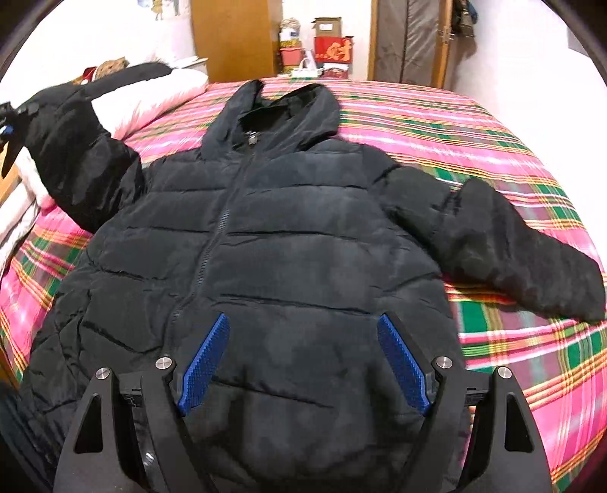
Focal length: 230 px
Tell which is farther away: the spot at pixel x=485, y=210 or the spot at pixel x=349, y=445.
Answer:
the spot at pixel x=485, y=210
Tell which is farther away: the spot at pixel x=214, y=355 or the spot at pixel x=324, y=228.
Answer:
the spot at pixel x=324, y=228
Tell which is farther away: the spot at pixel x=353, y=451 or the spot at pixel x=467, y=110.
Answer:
the spot at pixel x=467, y=110
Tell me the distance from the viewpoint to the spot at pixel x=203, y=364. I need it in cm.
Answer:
about 7.9cm
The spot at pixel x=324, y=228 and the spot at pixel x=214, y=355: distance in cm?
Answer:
about 17.1cm
